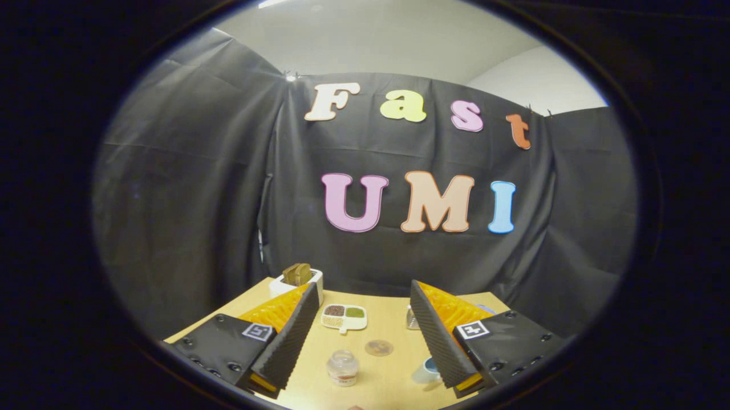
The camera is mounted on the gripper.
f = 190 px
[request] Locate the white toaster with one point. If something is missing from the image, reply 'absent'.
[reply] (x=282, y=288)
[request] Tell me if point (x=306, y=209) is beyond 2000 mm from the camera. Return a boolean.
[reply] False
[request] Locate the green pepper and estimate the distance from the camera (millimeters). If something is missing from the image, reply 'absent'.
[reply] absent
